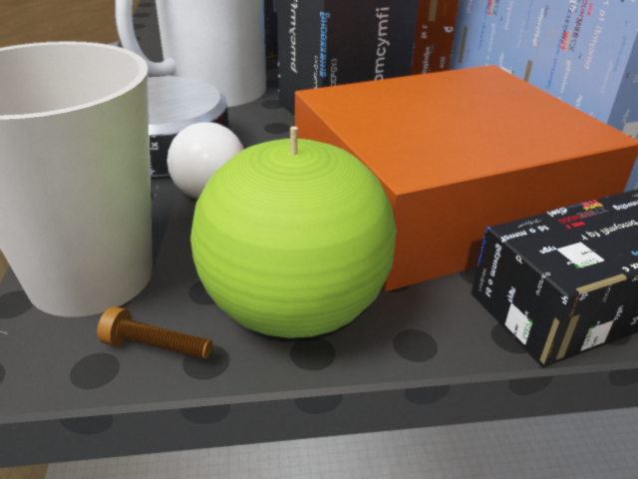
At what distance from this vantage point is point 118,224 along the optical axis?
0.757 ft

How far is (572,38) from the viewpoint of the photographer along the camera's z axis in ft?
1.043

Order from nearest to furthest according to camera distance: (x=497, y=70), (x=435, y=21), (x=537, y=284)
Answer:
(x=537, y=284) → (x=497, y=70) → (x=435, y=21)

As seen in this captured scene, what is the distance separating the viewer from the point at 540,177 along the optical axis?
0.870 feet

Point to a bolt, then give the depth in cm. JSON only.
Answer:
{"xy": [125, 329], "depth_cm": 23.1}

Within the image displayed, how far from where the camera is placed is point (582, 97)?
0.319 m

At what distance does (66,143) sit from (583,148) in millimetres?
225

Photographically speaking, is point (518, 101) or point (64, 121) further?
point (518, 101)

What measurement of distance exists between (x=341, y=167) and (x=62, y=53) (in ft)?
0.440

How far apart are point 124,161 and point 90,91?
0.192 ft

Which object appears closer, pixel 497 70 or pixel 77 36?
pixel 497 70

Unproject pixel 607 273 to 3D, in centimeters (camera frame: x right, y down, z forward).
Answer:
(11.0, 1.3, 22.0)

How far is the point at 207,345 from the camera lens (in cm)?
22.5

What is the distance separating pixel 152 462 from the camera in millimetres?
1188

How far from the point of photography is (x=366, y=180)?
8.51 inches

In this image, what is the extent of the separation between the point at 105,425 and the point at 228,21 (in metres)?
0.290

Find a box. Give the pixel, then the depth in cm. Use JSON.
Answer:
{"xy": [465, 157], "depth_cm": 26.3}

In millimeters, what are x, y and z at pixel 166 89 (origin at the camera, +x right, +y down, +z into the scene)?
(-97, -96, 370)

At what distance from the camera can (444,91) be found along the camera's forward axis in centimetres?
32.8
